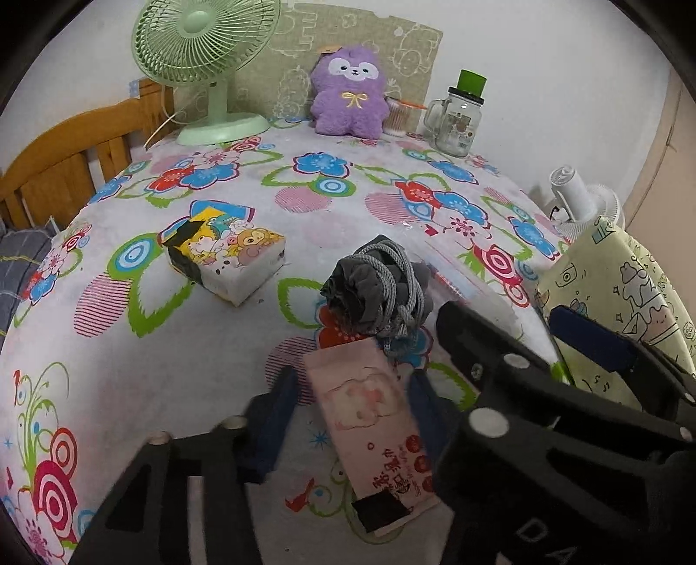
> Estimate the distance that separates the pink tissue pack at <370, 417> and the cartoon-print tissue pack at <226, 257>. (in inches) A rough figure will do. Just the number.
4
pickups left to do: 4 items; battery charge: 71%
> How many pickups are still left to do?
There are 4 items left to pick up.
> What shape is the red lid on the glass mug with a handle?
The lid is green, not red.
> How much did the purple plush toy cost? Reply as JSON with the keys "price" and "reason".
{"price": null, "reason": "The photo can't show what the toy cost."}
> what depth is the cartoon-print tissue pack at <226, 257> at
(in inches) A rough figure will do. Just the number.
5
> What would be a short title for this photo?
Gripper over a floral tabletop
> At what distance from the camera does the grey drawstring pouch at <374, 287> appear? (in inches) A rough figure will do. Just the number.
5
